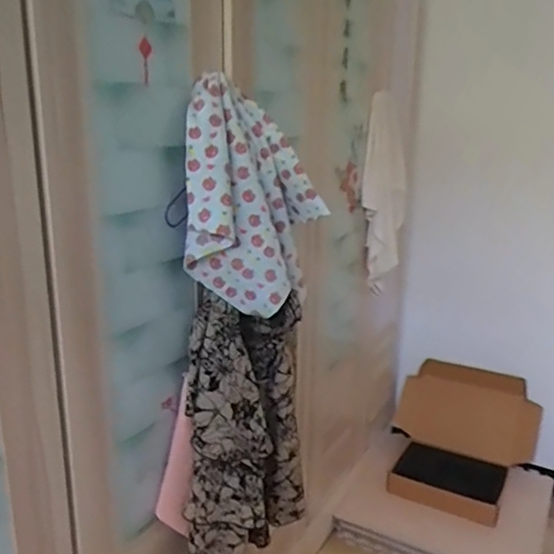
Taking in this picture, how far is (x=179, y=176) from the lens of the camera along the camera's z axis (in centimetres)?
91.6

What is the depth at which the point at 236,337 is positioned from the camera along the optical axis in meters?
1.023

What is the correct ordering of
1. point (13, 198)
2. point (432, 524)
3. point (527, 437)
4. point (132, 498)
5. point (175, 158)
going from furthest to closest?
point (527, 437)
point (432, 524)
point (132, 498)
point (175, 158)
point (13, 198)

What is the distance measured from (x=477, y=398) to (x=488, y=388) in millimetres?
55

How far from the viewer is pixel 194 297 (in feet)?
3.349

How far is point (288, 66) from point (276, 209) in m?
0.373

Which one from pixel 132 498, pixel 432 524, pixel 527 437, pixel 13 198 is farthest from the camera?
pixel 527 437

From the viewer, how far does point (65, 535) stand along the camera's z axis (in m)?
0.843

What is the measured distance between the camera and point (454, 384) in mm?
2202

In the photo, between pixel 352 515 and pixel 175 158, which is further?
pixel 352 515

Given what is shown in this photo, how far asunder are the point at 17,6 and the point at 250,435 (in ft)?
2.534

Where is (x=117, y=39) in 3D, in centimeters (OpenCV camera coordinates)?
(-21.7, -32.3, 78.1)

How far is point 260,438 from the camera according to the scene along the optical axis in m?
1.082

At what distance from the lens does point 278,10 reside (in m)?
1.192

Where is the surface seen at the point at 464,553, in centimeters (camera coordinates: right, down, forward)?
(58.7, 86.4, 179.3)

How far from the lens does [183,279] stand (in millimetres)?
997

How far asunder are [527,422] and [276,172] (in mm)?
1553

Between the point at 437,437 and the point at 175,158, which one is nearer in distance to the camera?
the point at 175,158

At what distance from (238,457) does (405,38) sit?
1450 millimetres

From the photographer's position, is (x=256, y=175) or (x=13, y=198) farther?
(x=256, y=175)

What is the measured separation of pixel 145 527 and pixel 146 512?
0.121 feet

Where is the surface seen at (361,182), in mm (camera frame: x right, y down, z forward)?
(245, -274, 1670)

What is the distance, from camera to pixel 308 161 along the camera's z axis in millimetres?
1419
